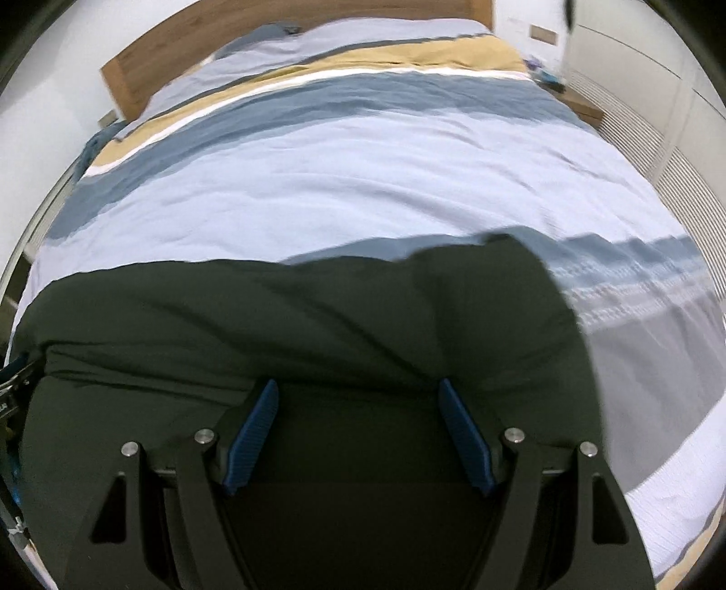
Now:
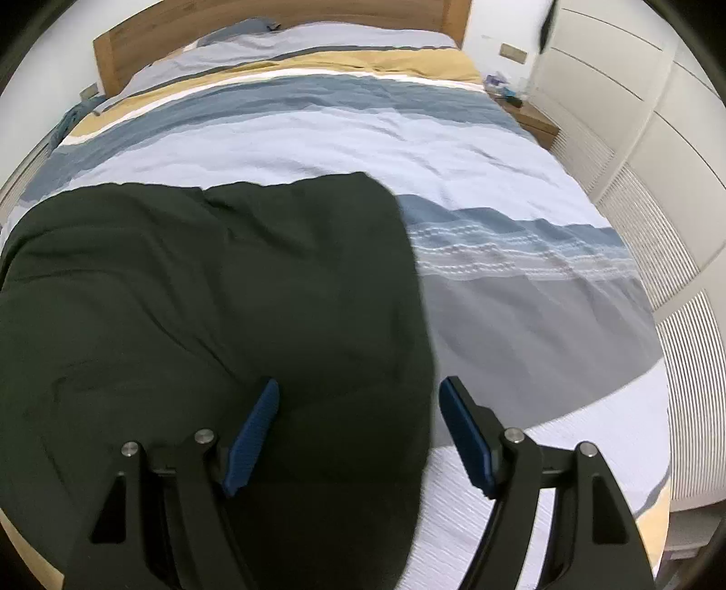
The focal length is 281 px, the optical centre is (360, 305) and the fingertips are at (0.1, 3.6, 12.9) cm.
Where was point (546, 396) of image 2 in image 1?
[650, 452]
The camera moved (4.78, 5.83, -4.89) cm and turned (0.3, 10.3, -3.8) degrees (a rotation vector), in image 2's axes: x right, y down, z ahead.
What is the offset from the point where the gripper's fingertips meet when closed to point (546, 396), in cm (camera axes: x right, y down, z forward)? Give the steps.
Same point in image 1: (650, 452)
Lens distortion: too large to triangulate
Depth ≈ 19.5 cm
Right of the camera ≈ 16.1 cm
Down from the camera ≈ 7.9 cm
From the fingertips = (right, down, depth) - fingertips = (16.1, 7.9, 19.5) - (0.1, 3.6, 12.9) = (16.0, 4.3, 6.6) cm
Between the fingers? no
